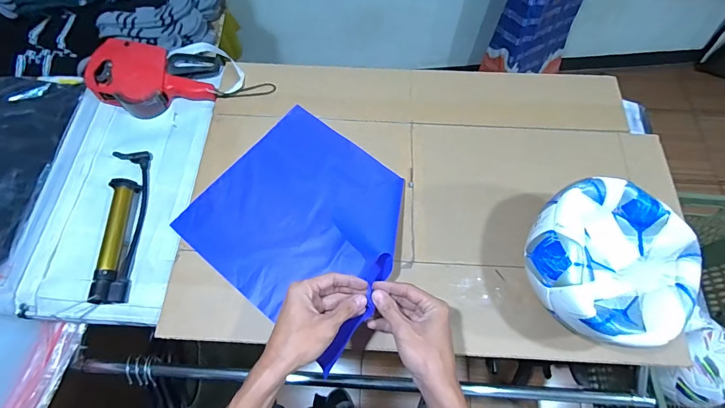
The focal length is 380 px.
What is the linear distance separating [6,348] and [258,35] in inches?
58.03

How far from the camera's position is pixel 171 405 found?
2.373ft

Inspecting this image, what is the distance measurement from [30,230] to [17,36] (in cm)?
58.5

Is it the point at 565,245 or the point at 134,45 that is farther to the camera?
the point at 134,45

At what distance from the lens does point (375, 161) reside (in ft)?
2.109

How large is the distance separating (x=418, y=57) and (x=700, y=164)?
144.6 centimetres

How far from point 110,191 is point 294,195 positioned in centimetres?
29.3

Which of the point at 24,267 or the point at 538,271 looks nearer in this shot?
the point at 538,271

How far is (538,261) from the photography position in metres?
0.489

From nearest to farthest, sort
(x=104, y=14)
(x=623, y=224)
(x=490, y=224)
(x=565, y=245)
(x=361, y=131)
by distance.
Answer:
(x=565, y=245)
(x=623, y=224)
(x=490, y=224)
(x=361, y=131)
(x=104, y=14)

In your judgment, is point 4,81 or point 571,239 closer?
point 571,239

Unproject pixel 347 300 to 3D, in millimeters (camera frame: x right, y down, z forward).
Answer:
(-18, 118, 468)

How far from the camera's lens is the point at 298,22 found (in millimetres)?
1721

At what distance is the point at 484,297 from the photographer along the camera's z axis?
0.564 m

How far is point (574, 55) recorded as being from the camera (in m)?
1.785

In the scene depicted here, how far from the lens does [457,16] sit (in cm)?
173.9

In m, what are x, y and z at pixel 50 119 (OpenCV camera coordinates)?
(-0.579, -0.156, 0.708)

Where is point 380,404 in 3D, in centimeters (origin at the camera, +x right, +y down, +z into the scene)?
(6.5, 71.3, 136.0)

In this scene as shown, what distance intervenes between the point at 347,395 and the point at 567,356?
3.304 feet

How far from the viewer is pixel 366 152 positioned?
65.2 centimetres

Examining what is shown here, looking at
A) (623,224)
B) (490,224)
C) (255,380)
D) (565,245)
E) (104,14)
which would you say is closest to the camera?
(255,380)

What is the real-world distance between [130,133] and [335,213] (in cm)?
40.6

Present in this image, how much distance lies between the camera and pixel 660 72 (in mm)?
1888
